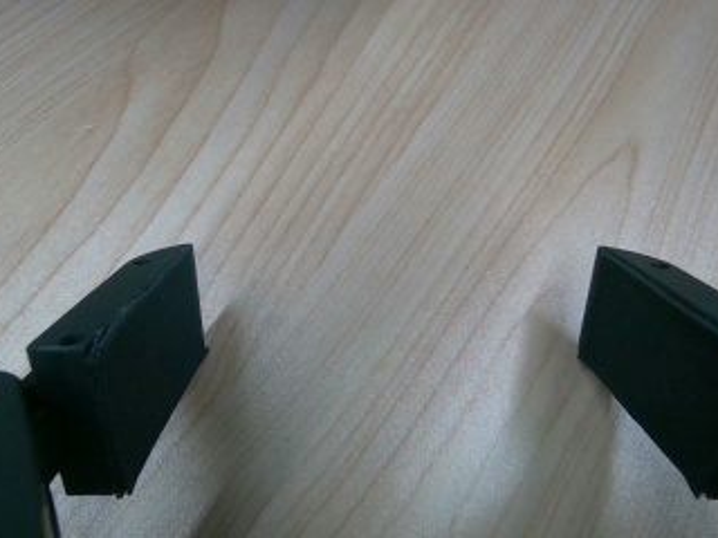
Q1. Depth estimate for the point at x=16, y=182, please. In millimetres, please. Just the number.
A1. 119

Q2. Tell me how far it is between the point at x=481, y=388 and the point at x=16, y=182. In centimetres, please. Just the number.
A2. 12.1

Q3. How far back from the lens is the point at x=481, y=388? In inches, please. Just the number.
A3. 3.9

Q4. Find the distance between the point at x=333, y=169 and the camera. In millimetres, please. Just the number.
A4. 123

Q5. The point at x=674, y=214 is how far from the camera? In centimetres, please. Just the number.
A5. 11.9

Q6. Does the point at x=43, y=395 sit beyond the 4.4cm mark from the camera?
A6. yes

